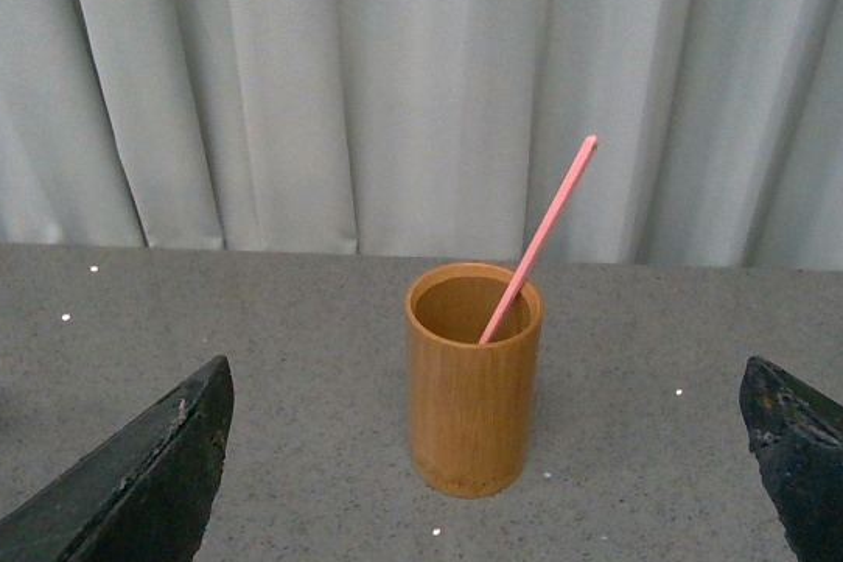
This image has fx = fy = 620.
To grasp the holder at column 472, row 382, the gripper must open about 7.4 cm.
